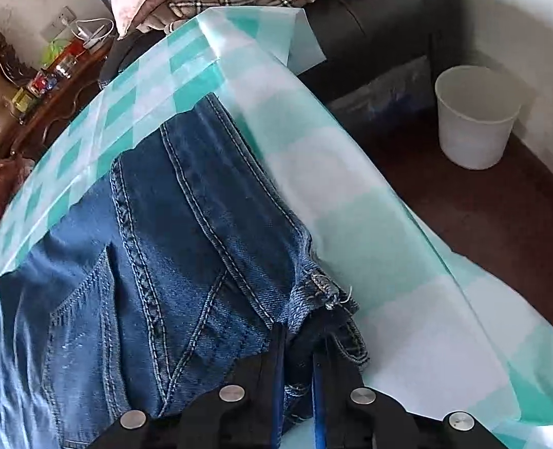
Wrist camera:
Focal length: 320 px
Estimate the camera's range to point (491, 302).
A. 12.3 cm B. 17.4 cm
B.
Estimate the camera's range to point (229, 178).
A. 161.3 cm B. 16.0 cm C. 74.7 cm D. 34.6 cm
B.
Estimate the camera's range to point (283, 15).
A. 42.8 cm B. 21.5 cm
A.
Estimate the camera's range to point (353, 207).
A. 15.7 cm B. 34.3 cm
A.
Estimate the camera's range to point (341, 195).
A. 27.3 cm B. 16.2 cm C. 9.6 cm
B.
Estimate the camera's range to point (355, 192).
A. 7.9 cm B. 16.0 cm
B.
